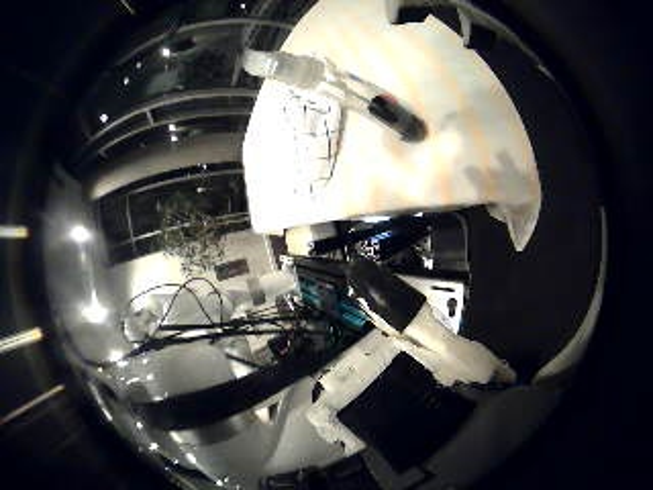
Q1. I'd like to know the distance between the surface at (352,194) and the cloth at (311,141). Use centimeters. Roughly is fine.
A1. ~15 cm

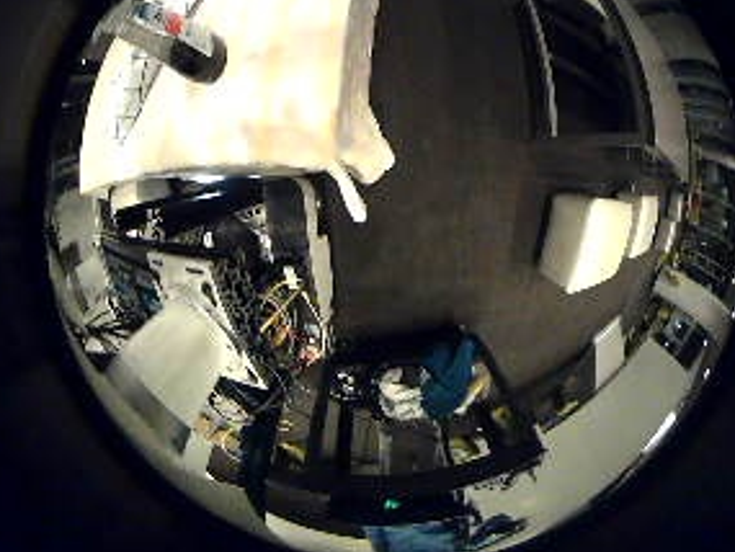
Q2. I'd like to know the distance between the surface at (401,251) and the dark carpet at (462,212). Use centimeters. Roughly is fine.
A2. ~34 cm

